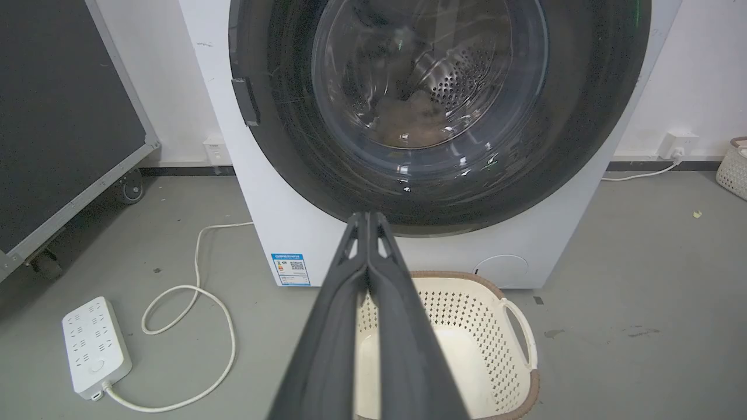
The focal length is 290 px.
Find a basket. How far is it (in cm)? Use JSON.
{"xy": [468, 307], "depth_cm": 55.2}
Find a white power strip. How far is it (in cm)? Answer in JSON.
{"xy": [100, 360], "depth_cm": 54.6}
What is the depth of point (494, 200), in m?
0.43
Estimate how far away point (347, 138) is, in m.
0.46
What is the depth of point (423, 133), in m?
0.46
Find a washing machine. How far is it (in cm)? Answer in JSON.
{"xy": [432, 111], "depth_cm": 44.4}
